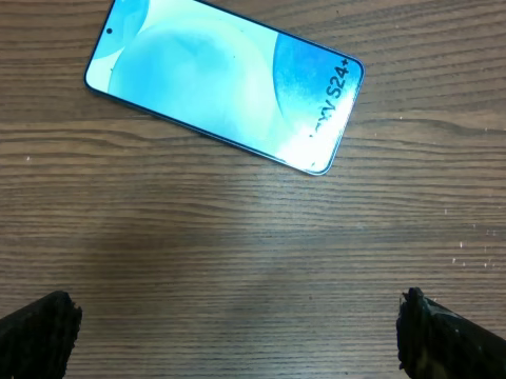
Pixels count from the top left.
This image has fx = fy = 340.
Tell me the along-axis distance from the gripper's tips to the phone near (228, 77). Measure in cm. 14.2 cm in the pointing direction.
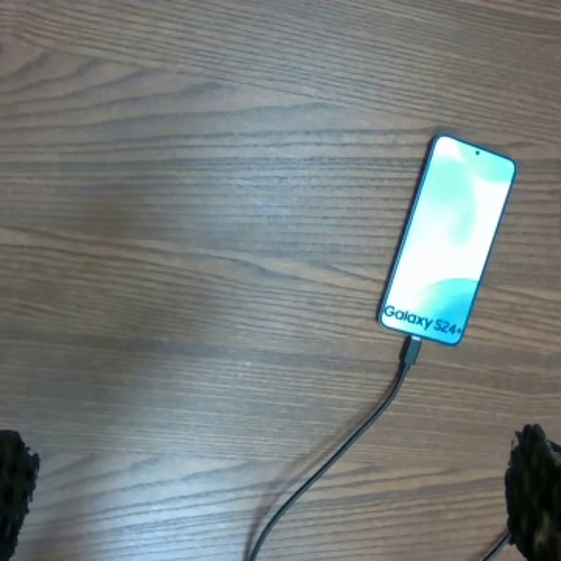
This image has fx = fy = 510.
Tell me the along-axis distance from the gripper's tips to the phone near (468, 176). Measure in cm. 32.4 cm in the pointing direction.
